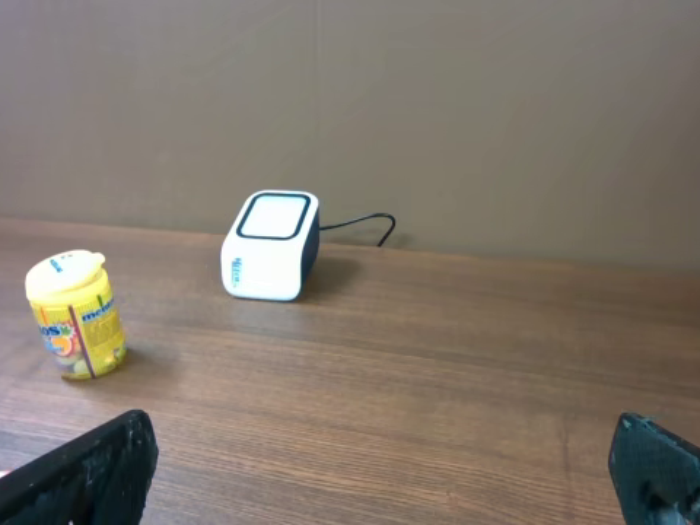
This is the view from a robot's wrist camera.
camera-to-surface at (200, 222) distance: 73.0 centimetres
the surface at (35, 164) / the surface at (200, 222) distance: 27.6 centimetres
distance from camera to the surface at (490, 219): 61.2 centimetres
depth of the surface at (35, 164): 75.8 centimetres
